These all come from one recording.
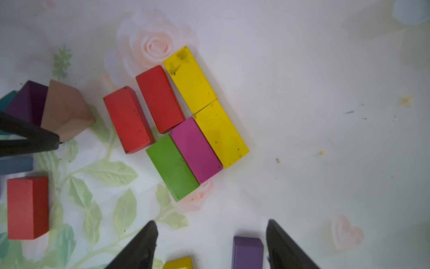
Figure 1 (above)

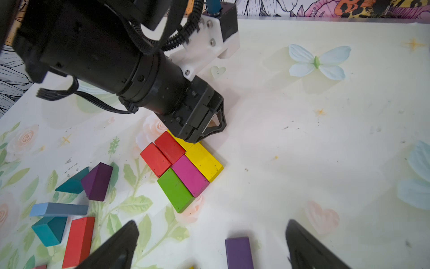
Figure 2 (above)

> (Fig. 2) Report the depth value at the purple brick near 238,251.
7.1 inches
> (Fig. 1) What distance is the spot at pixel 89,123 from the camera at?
6.6 inches
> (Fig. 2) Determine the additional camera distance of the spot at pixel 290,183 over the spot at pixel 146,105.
2.4 inches
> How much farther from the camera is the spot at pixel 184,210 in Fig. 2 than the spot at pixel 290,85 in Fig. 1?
2.3 inches
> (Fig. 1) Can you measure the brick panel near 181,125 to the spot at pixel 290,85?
4.9 inches
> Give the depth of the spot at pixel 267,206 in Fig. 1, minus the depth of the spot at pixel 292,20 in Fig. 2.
-7.1 inches
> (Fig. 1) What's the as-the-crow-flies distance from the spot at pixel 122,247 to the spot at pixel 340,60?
12.2 inches
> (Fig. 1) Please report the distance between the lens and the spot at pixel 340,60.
6.4 inches
